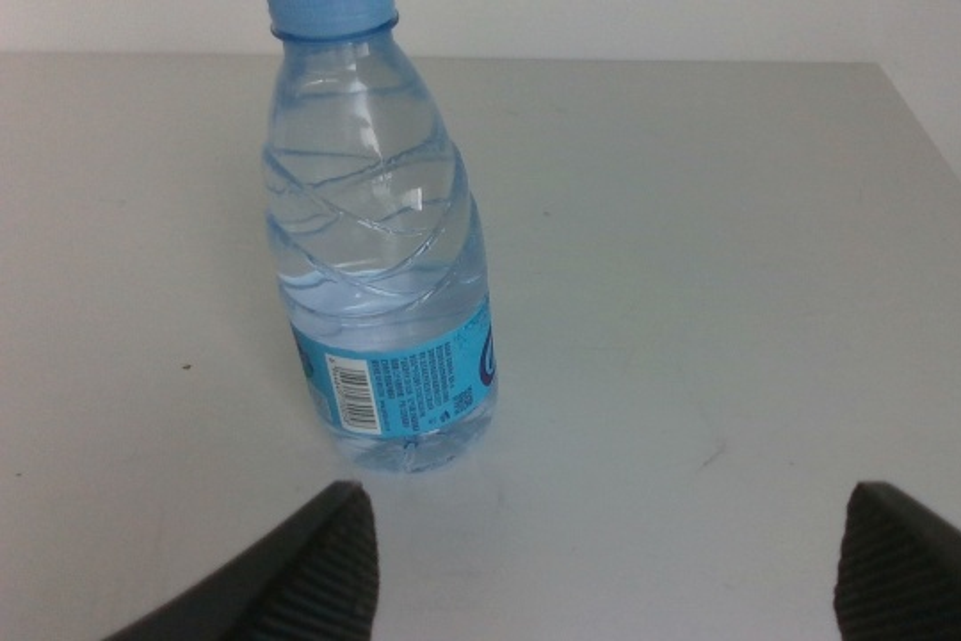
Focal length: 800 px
**Question:** Does the bottle appear on the left or right relative to the tool tip?
**Answer:** left

**Question:** How much more must the gripper move forward for its fingers to be level with the bottle? Give it in centimeters. Number only.
**Answer:** 11.8

